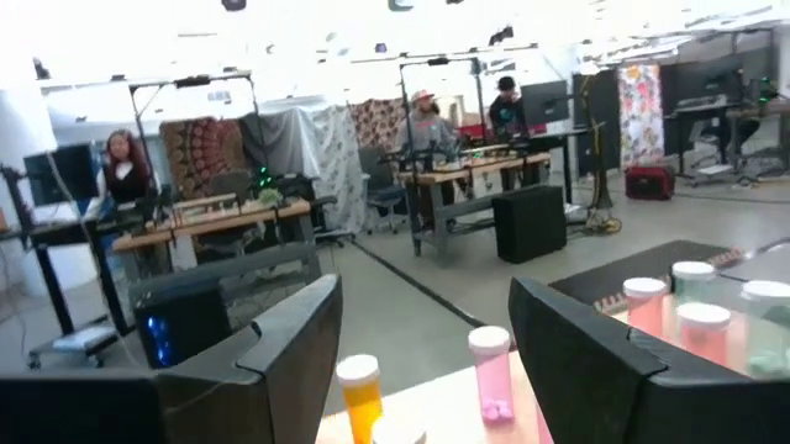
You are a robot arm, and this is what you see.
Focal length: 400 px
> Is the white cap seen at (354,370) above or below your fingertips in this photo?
below
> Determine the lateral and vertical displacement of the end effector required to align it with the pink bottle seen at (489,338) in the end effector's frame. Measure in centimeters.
4.9 cm to the right, then 10.1 cm down
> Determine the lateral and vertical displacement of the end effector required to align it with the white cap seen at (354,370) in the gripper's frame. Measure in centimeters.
3.7 cm to the left, then 11.4 cm down
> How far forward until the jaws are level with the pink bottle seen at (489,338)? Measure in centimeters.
12.0 cm
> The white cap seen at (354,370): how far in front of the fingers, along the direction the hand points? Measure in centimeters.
10.5 cm
